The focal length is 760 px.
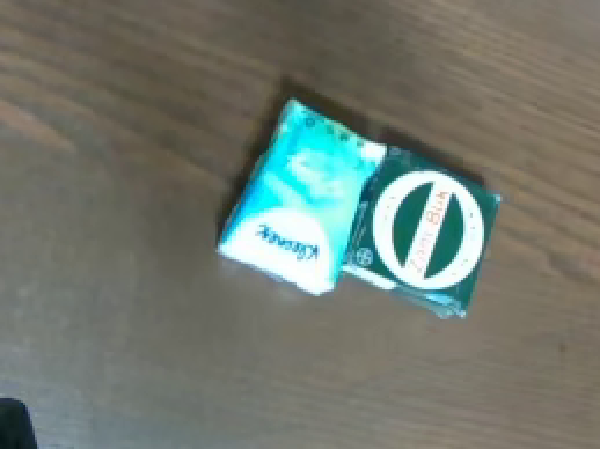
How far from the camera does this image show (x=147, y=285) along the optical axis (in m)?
0.345

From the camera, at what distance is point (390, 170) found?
35.2 centimetres

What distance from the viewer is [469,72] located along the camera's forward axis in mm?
400

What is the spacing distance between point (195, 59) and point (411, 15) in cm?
11.9

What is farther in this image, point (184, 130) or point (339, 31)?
point (339, 31)

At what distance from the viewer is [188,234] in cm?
35.3

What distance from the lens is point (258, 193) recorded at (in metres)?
0.333

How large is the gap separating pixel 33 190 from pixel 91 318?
0.061 m

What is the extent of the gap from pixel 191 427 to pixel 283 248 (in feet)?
0.285

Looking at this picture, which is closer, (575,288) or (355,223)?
(355,223)

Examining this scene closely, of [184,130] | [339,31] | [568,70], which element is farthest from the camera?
[568,70]

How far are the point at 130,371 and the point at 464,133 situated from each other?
0.202 m

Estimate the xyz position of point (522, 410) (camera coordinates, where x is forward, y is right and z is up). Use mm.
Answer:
(375, 113, -94)

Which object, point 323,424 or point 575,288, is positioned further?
point 575,288

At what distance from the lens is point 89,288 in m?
0.340

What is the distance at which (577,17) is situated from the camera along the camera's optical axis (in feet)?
1.388

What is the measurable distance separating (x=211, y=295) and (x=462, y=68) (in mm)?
179

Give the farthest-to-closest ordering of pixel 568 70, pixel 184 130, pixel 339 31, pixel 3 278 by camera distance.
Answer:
pixel 568 70 → pixel 339 31 → pixel 184 130 → pixel 3 278

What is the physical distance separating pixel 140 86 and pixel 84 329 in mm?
112

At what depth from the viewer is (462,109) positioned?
0.395 metres

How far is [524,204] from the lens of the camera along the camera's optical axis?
0.394m

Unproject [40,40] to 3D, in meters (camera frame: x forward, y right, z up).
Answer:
(0.352, -0.116, 0.084)

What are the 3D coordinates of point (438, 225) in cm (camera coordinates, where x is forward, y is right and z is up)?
(35.3, 6.6, 0.0)
